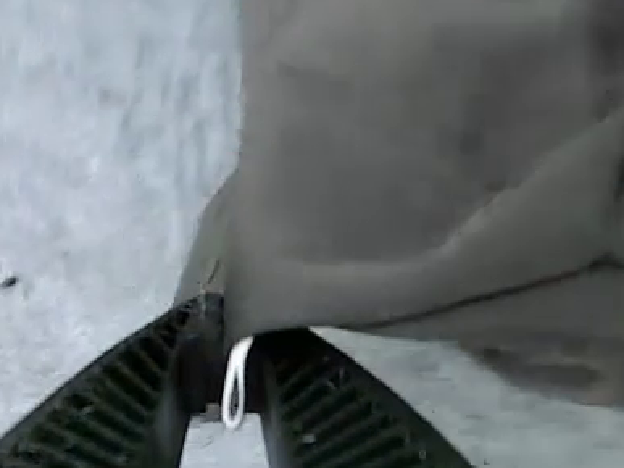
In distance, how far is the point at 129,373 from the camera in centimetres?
10.5

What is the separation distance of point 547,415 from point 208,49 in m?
0.17

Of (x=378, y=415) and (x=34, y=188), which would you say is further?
(x=34, y=188)

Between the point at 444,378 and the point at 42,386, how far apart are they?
0.15 meters

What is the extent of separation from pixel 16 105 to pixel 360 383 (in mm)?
193

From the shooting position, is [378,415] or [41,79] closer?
[378,415]

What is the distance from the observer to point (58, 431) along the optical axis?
0.302 ft

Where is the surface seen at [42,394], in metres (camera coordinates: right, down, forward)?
(-0.100, 0.060, 0.270)

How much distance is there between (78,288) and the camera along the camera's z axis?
26.2cm

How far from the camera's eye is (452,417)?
26.0 centimetres

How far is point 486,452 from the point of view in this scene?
0.857 feet

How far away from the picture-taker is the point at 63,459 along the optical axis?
0.09 metres

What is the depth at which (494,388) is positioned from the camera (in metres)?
0.26

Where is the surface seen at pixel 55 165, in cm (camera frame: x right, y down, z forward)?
(-9.1, -2.4, 25.4)

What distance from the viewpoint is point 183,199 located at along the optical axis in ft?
0.83

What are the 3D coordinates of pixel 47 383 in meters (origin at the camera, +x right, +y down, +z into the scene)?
(-0.098, 0.055, 0.270)

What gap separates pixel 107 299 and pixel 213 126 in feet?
0.24

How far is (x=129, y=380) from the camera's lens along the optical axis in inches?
4.10

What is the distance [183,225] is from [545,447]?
0.474ft

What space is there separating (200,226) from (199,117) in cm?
4.0

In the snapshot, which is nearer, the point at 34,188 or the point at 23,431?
the point at 23,431
